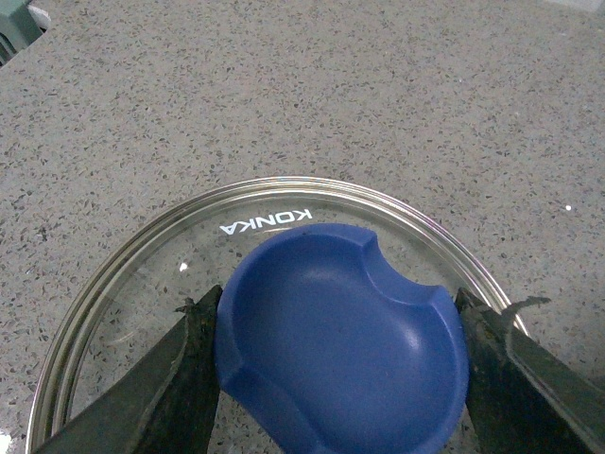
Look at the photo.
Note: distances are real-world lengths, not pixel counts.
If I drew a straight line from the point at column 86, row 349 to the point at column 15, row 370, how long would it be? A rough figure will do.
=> Just about 35 mm.
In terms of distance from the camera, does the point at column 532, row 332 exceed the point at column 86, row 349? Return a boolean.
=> True
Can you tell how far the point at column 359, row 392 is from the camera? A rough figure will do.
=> Depth: 85 mm.
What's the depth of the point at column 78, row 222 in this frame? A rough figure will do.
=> Somewhere near 170 mm.
